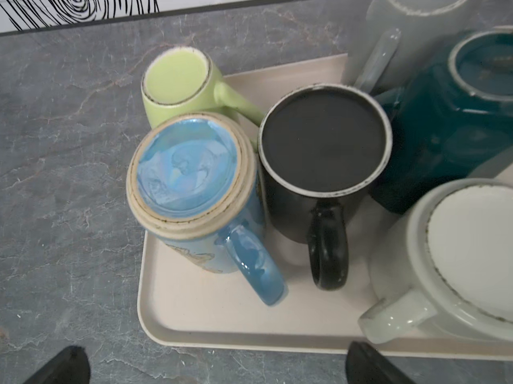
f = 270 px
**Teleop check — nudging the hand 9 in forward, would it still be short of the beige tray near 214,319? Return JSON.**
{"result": false}

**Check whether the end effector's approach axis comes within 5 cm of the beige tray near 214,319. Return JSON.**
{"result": false}

